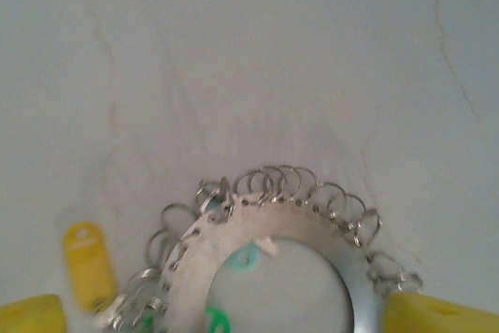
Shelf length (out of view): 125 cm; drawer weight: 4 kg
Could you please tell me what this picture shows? It shows a curved metal piece with many small metal rings around its edge, along with a yellow plastic tag and a few green items, on a pale surface.
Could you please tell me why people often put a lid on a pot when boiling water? A lid keeps heat in, so the water boils faster.
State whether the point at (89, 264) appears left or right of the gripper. left
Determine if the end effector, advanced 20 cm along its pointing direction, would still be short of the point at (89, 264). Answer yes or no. no
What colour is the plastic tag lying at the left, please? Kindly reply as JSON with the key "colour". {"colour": "yellow"}
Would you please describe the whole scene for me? A curved silver metal piece with lots of small rings threaded along its rim sits on a pale, marked surface. A yellow tag lies to its left, and some green and teal items can be seen near its middle. Two yellow gripper fingertips reach in from the lower corners.
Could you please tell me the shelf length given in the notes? 125 cm
